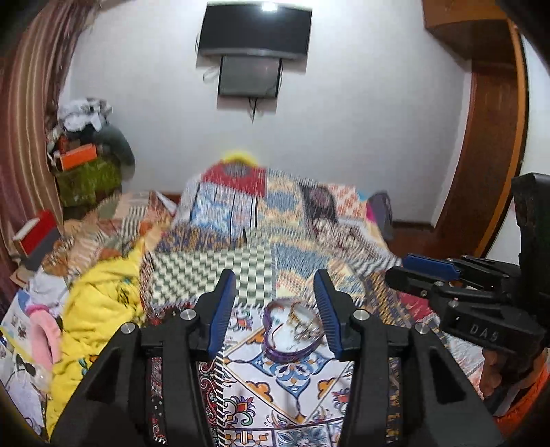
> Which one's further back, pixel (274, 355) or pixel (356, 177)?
pixel (356, 177)
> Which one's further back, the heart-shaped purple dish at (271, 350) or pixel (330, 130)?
pixel (330, 130)
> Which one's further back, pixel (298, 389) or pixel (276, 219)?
pixel (276, 219)
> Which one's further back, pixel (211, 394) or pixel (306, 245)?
pixel (306, 245)
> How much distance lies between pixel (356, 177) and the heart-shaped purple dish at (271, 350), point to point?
163.8 centimetres
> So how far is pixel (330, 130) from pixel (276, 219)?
106.1 centimetres
